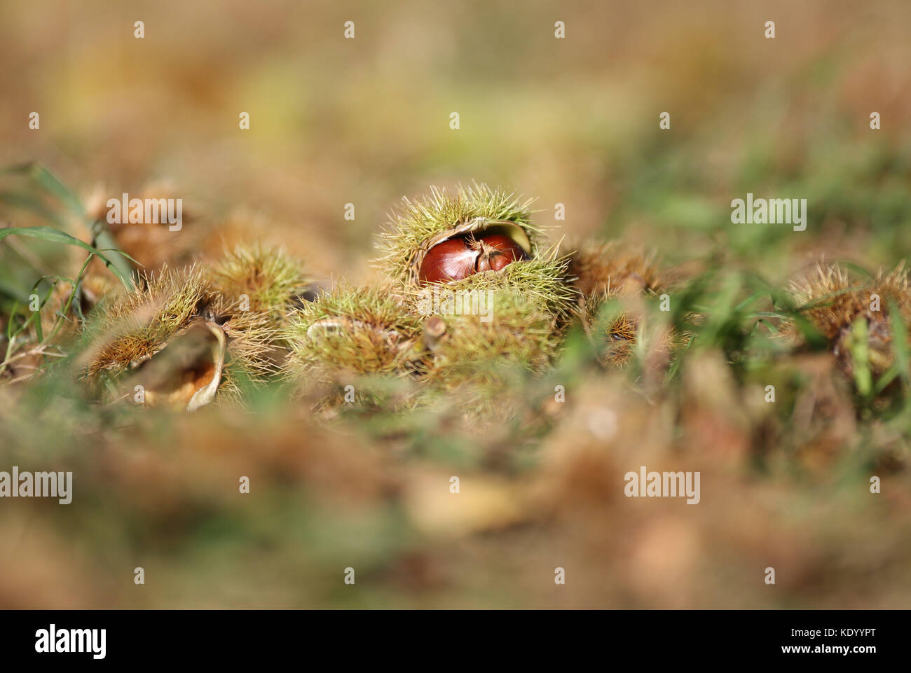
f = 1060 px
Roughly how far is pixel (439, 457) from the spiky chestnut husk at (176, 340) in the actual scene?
4.4 in
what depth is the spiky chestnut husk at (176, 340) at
15.8 in
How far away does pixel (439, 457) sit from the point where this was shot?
14.8 in
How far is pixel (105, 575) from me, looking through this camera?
13.2 in
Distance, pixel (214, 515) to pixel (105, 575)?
1.5 in
